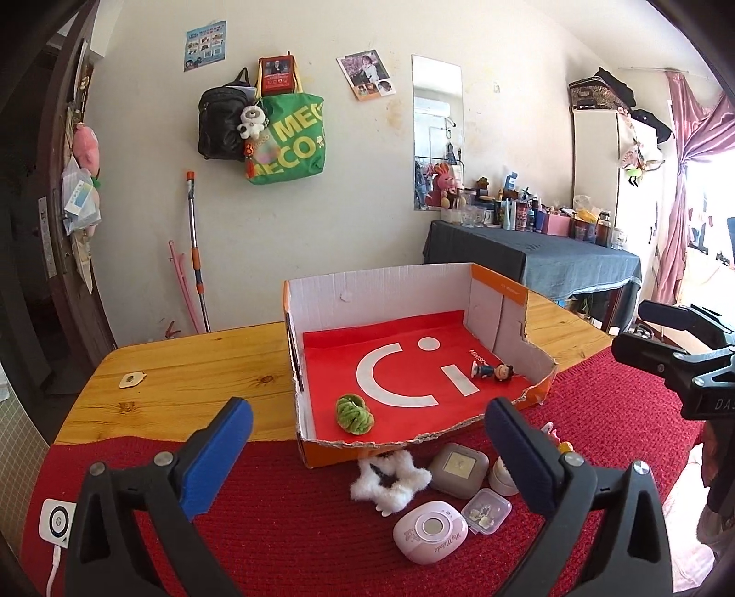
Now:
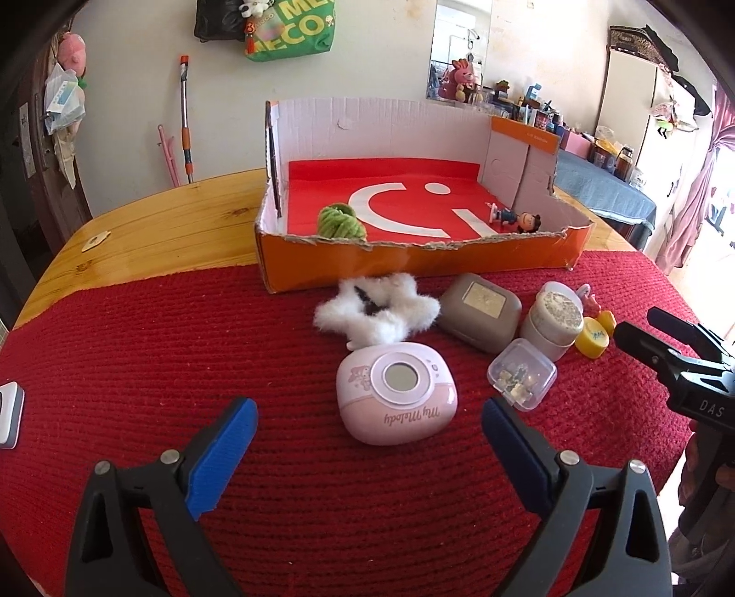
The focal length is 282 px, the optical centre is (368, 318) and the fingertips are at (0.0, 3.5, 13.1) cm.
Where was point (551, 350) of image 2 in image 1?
[508, 490]
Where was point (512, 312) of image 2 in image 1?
[481, 468]
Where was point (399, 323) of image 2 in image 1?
[408, 492]
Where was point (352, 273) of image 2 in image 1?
[367, 456]
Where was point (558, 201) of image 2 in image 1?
[529, 345]
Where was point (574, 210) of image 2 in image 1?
[542, 353]
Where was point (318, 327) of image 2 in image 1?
[354, 499]
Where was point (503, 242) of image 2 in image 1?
[471, 424]
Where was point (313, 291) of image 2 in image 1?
[338, 466]
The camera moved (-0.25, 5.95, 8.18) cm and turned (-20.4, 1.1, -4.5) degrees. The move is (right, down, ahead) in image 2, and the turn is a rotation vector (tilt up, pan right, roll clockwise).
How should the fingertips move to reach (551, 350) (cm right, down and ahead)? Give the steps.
Match in image 1: (508, 490)
Lens distortion: too large to triangulate
Depth ~ 13.8 cm
Right of the camera ~ 10.6 cm
Down from the camera ~ 1.8 cm
Offset = (right, down, depth) - fingertips = (10.6, 1.8, 13.8) - (0.0, 3.5, 13.1) = (10.6, -1.7, 0.7) cm
Would the fingertips close on that exact spot? no
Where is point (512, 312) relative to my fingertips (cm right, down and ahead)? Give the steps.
Match in image 1: (481, 468)
Lens distortion: too large to triangulate
Depth ~ 14.8 cm
Right of the camera ~ 8.4 cm
Down from the camera ~ -0.3 cm
Offset = (right, down, depth) - fingertips = (8.4, -0.3, 14.8) - (0.0, 3.5, 13.1) = (8.4, -3.8, 1.7) cm
Would the fingertips close on that exact spot? no
